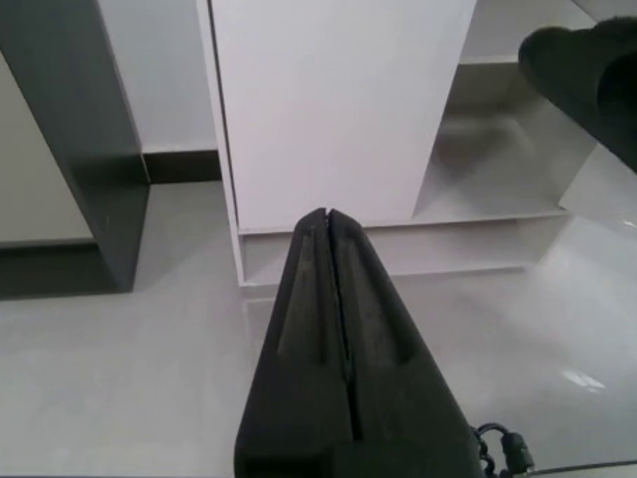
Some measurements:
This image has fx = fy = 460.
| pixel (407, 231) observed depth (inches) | 27.3 |
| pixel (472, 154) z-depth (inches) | 26.2 |
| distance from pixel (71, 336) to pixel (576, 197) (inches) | 26.5 |
